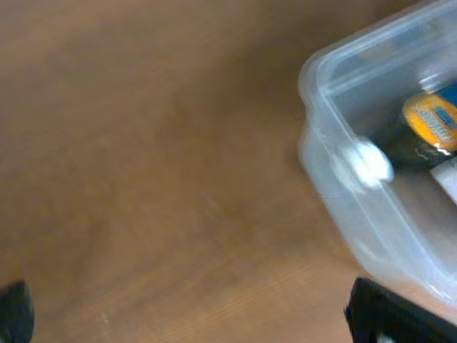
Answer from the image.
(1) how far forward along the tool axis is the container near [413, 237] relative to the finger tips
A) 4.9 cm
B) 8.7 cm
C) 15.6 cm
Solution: A) 4.9 cm
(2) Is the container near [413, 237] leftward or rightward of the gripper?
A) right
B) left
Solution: A) right
